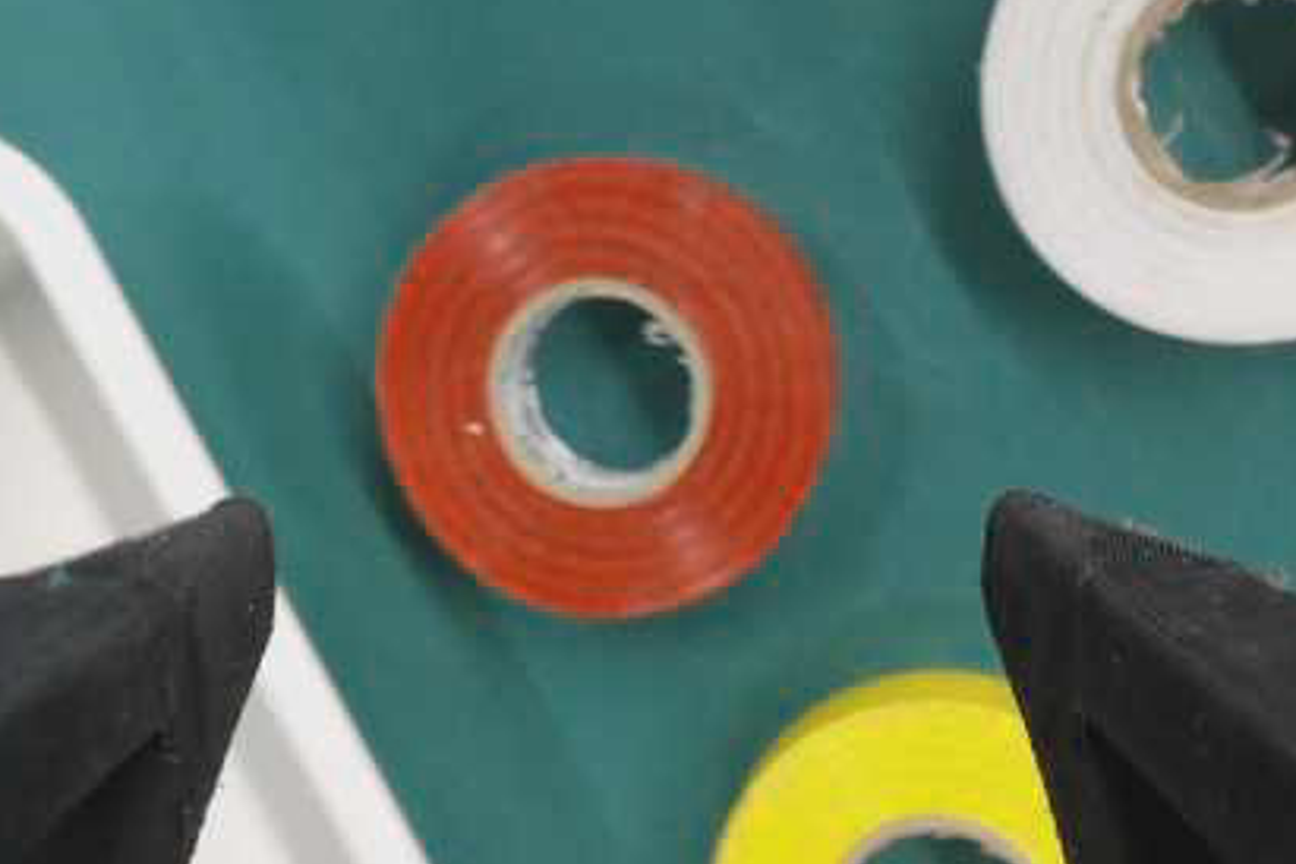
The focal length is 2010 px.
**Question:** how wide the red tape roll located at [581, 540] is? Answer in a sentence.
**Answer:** The span of the red tape roll located at [581, 540] from edge to edge is 73 millimeters.

